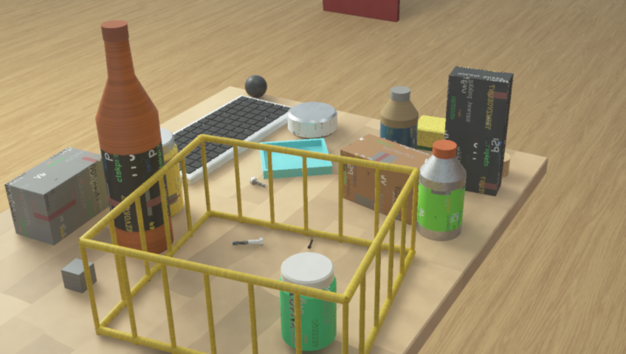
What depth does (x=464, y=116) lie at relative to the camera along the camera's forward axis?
3.615 ft

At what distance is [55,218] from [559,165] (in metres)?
2.222

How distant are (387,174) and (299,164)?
207 millimetres

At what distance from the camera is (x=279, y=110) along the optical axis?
1382 millimetres

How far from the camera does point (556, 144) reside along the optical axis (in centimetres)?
302.9

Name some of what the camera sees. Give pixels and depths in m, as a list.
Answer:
- tray (294, 163): 1.235 m
- box (57, 195): 1.031 m

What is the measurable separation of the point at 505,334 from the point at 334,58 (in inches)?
84.62

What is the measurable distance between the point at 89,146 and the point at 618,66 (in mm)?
2470

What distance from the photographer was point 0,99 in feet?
11.523

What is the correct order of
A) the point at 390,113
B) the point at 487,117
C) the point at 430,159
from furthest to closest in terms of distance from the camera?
the point at 390,113 → the point at 487,117 → the point at 430,159

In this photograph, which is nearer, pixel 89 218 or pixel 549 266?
pixel 89 218

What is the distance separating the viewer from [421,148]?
1274 mm

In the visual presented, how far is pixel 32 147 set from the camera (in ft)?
10.115

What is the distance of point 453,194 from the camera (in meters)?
1.007

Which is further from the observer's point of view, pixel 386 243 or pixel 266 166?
pixel 266 166

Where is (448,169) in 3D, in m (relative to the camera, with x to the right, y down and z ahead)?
(0.173, -0.010, 0.998)

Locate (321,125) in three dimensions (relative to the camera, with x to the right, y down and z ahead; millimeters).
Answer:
(14, -87, 1305)

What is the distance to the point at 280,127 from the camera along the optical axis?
53.38 inches
